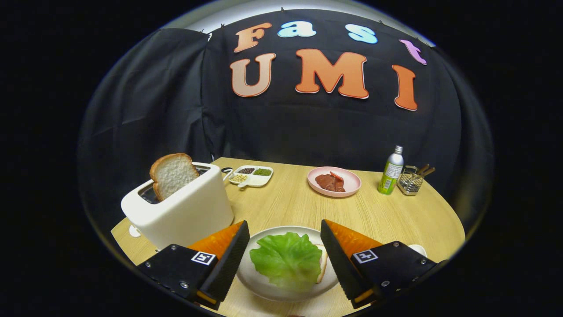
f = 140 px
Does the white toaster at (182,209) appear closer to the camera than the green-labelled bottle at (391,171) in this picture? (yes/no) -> Yes
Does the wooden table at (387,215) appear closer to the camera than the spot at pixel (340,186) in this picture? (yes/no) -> Yes
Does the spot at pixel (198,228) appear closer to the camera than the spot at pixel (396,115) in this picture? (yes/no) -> Yes
